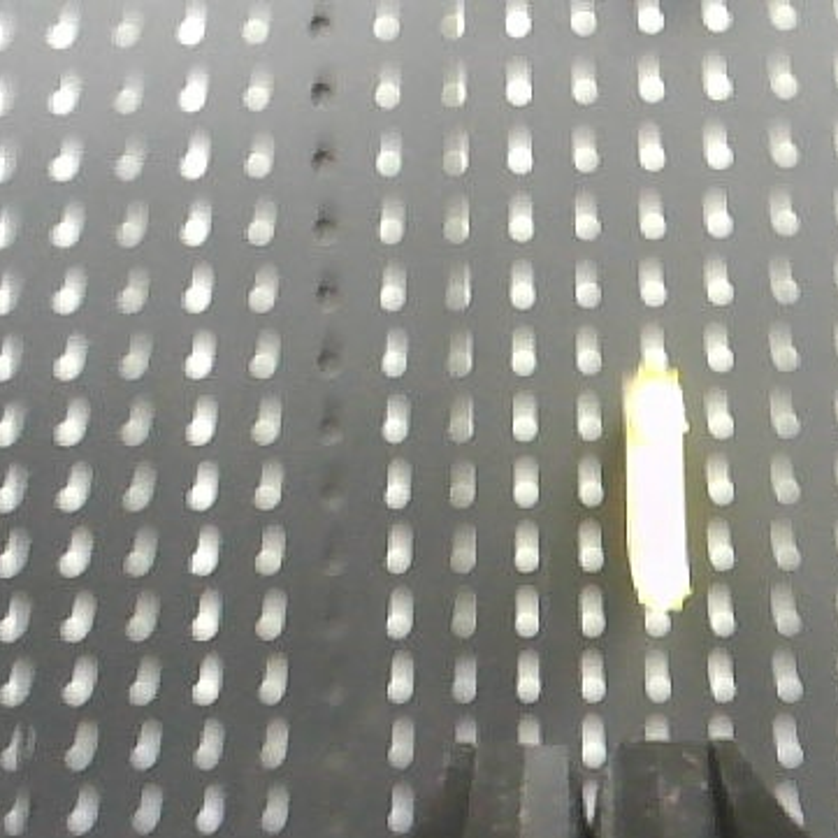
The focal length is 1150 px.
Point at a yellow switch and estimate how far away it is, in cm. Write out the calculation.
Pixel: (653, 393)
Edge pixels: (653, 367), (661, 613)
Apparent size = sqrt((661 - 653)^2 + (613 - 367)^2) = 246 px
Real size: about 6.1 cm
Distance = focal length * real size / apparent size = 1150 * 6.1 / 246 = 28.5 cm
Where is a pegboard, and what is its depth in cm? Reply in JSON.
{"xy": [272, 295], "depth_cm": 28.3}
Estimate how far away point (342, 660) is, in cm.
28.2
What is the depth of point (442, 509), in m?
0.281
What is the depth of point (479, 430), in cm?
28.1
